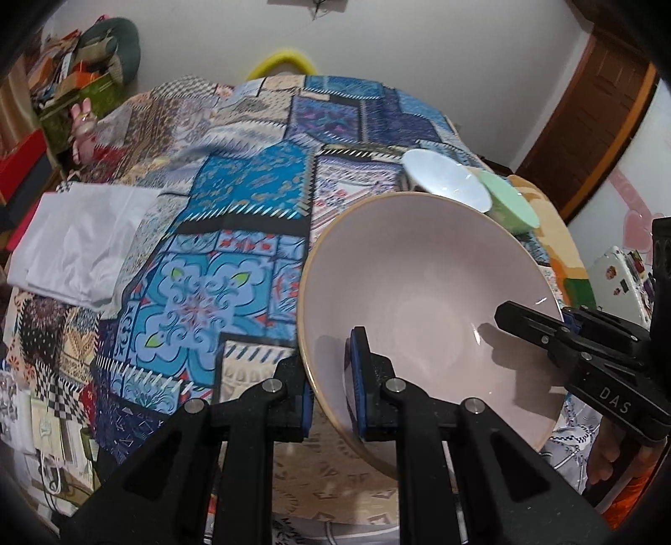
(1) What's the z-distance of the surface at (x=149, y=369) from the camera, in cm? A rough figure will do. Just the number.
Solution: 17
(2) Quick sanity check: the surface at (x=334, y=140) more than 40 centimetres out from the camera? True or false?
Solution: true
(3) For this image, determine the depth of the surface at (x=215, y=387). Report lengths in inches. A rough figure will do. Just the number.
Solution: 7
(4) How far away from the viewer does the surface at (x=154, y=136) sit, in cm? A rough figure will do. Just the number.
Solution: 57
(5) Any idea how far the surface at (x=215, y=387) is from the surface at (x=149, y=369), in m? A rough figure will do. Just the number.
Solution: 0.06
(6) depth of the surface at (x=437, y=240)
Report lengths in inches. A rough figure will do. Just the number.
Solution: 6
